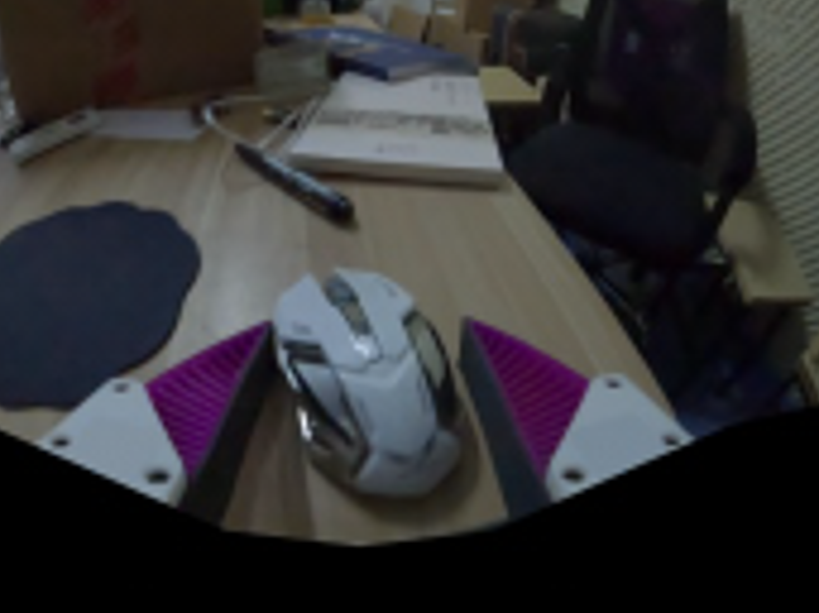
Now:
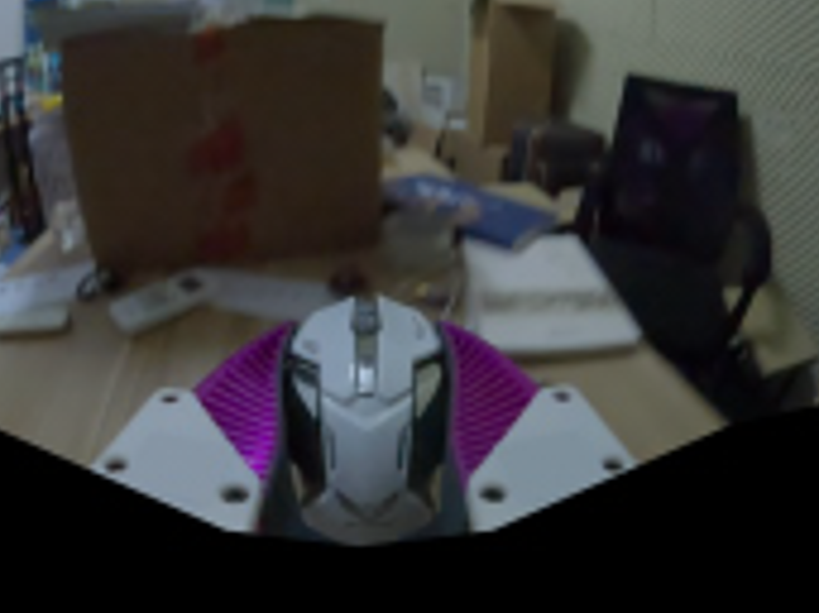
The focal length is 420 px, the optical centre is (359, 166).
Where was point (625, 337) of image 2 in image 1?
[479, 167]
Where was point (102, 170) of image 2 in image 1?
[20, 33]
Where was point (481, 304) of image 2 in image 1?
[318, 118]
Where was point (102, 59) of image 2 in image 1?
out of view
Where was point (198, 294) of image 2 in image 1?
[81, 125]
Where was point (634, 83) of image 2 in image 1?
out of view
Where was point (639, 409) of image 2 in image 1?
[469, 254]
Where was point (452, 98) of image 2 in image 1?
out of view
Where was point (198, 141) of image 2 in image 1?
out of view
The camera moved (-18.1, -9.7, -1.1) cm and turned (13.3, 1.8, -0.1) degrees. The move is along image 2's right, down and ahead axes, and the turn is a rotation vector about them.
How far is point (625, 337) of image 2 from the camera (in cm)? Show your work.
In image 1: (479, 167)
Lens distortion: too large to triangulate
Depth ≈ 33.3 cm
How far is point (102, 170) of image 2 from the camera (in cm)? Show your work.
In image 1: (20, 33)
Lens distortion: too large to triangulate
Depth ≈ 45.2 cm
